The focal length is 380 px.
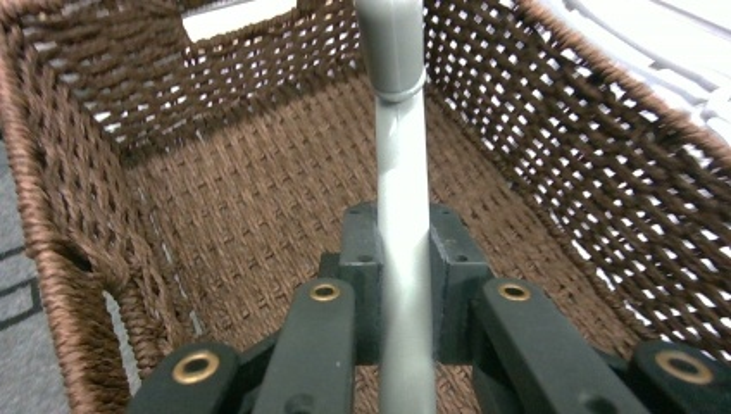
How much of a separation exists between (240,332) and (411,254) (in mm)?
170

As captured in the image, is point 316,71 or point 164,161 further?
point 316,71

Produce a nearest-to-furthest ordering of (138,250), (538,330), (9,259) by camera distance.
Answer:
1. (538,330)
2. (138,250)
3. (9,259)

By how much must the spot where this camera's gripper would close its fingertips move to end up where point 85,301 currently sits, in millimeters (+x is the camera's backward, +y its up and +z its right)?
(-19, -26, -110)

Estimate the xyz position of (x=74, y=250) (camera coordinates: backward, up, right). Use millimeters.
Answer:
(-143, -17, -112)

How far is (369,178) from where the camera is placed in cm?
28.2

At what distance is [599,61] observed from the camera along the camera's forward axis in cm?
19.0

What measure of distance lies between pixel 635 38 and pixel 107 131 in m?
0.486

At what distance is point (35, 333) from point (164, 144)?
901 mm

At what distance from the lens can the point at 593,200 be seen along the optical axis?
231 millimetres

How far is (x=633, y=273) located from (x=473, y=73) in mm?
170

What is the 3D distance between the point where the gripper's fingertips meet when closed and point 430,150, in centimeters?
19.7

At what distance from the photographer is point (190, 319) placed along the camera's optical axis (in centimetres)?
22.3

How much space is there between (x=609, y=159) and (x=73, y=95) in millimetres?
313

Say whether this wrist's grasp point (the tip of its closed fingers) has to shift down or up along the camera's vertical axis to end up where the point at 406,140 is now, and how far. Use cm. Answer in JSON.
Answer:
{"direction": "up", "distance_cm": 2.6}

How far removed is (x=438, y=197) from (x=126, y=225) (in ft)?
0.657

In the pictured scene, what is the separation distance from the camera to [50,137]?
172mm

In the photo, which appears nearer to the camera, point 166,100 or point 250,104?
point 166,100

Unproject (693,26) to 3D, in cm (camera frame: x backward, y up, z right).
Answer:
(-37.9, 18.4, 33.4)

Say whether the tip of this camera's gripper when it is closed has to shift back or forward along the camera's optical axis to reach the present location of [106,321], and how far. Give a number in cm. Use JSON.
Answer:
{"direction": "forward", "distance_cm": 2.4}

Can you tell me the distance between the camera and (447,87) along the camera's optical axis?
0.308 m

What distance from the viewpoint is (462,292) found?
7.9cm

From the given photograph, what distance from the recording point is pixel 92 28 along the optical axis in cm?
20.8

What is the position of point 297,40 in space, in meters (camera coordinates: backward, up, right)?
(-0.292, 0.130, -0.053)

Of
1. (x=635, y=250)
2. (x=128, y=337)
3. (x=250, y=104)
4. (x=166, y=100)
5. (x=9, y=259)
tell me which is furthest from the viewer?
(x=9, y=259)

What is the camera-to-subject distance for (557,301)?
244mm

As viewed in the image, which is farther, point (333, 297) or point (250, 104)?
point (250, 104)
